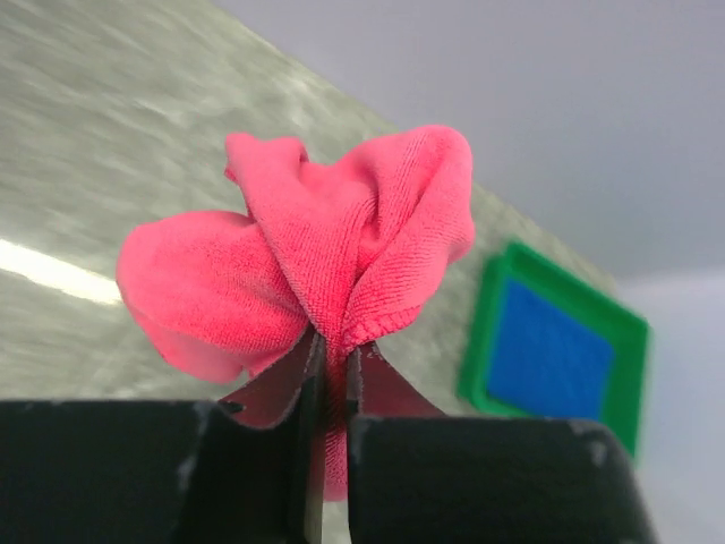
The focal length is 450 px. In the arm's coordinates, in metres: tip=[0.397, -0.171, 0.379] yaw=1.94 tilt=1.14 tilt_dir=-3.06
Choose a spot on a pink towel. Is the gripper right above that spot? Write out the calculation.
Pink towel: at (343, 246)
Where the gripper would land: (343, 327)
Gap right in the picture ~ -0.011 m
Gap up in the picture ~ 0.022 m
Picture right, in the arm's axes = (cos(yaw), sin(yaw)) = (cos(1.94), sin(1.94)) = (-0.361, 0.933)
Picture up, in the arm's axes = (-sin(yaw), cos(yaw)) = (-0.933, -0.361)
Move = gap right * picture right + gap up * picture up = -0.011 * (-0.361, 0.933) + 0.022 * (-0.933, -0.361) = (-0.017, -0.018) m
New position = tip + move = (0.397, -0.171) + (-0.017, -0.018) = (0.380, -0.189) m
Distance to move = sqrt((-0.017)**2 + (-0.018)**2) = 0.025 m
Lined up (within 0.02 m)? 0.025 >= 0.02, so no
